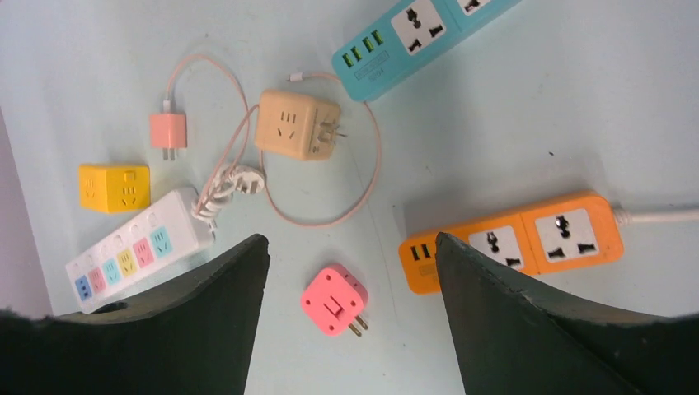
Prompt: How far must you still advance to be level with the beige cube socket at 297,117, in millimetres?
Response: That'd be 167 millimetres.

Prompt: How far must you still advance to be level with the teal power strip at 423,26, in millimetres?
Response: That'd be 197 millimetres.

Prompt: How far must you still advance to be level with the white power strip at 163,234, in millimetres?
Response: That'd be 162 millimetres.

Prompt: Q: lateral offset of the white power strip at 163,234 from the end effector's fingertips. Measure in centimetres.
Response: Maybe 23.6 centimetres left.

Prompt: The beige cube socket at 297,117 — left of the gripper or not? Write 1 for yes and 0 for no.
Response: 1

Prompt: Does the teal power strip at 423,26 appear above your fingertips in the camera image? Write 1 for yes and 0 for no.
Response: 1.

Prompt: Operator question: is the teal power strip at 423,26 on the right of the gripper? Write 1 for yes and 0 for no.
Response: 1

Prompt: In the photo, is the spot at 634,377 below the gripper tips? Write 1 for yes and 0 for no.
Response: 1.

